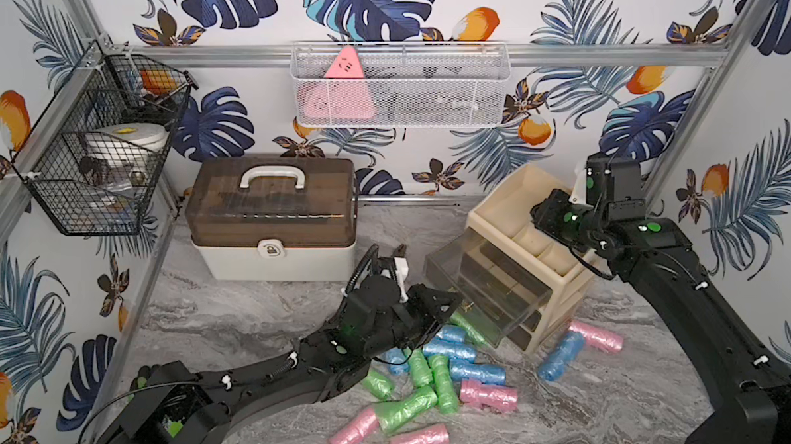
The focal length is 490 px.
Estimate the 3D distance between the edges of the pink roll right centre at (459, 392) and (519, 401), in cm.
10.8
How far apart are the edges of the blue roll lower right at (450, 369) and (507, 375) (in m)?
0.105
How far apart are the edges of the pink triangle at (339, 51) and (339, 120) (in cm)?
12.2
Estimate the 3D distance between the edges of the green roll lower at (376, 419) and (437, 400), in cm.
11.6
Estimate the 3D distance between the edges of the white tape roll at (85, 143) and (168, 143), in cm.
12.6
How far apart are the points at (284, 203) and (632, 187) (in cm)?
71.7
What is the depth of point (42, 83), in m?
0.816
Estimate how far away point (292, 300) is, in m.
1.060
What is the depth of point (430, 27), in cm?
93.1
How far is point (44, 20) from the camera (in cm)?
81.8
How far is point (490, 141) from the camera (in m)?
1.161
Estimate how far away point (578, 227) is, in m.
0.711
